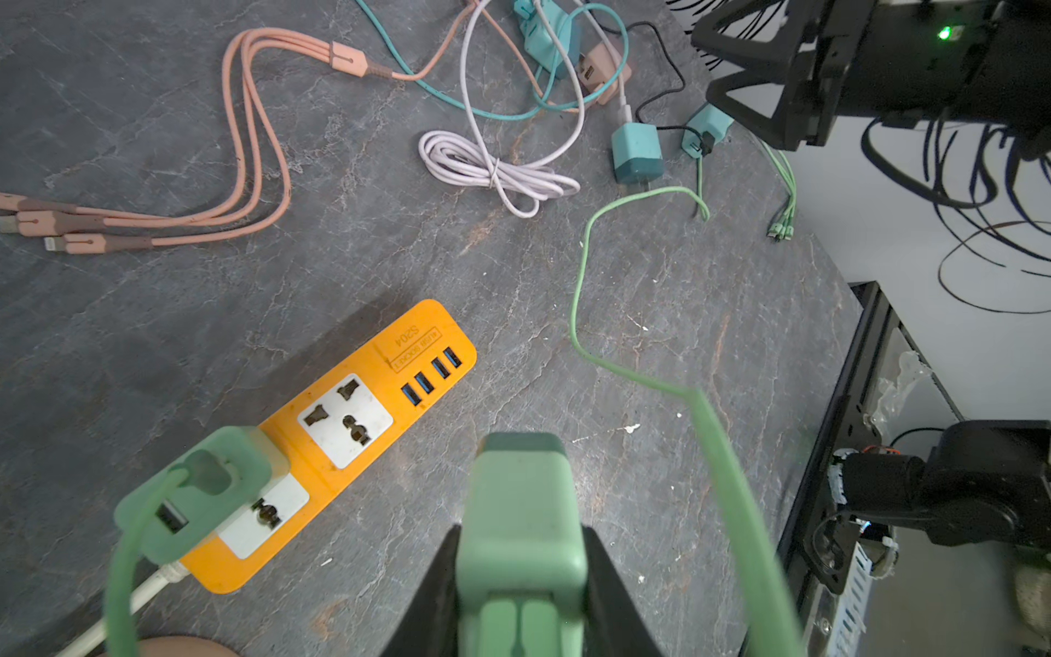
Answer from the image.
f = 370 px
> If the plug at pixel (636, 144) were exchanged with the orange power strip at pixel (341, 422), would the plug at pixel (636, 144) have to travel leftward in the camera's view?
yes
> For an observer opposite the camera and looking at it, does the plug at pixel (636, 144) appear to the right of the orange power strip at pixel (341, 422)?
no
